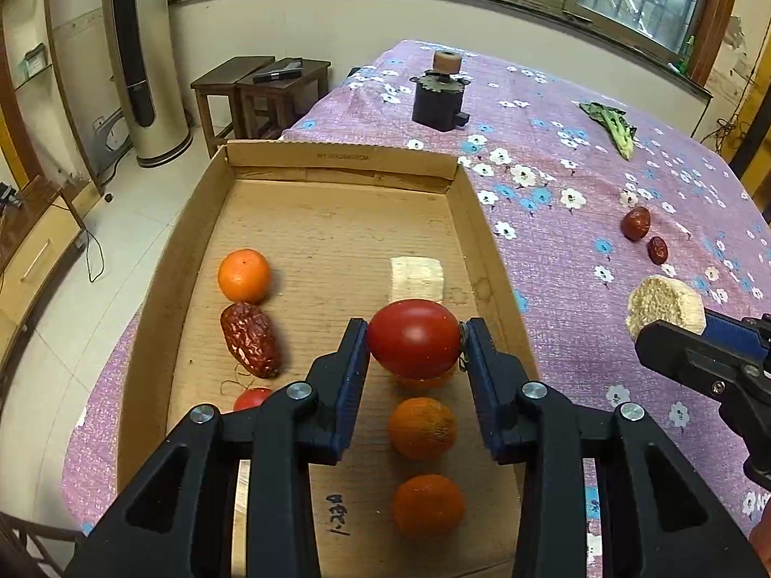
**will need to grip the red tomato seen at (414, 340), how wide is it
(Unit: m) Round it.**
0.03 metres

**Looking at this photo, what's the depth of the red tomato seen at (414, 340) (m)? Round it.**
0.10 metres

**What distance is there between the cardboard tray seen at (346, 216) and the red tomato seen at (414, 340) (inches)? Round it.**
7 inches

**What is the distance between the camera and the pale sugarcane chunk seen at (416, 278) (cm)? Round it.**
19 centimetres

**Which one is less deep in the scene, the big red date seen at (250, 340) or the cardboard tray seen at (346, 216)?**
the big red date

